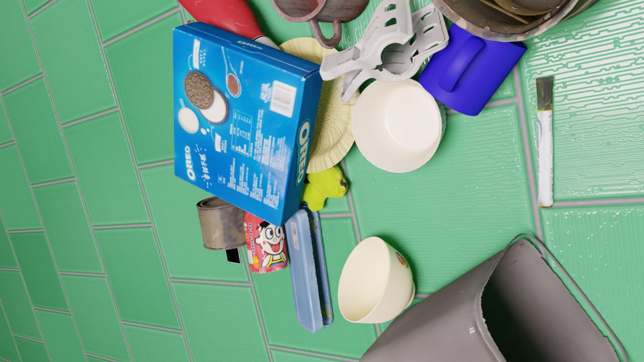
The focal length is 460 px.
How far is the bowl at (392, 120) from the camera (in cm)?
56.9
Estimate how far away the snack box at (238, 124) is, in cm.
63.7
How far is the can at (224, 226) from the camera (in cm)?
77.6
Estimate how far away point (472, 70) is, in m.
0.448
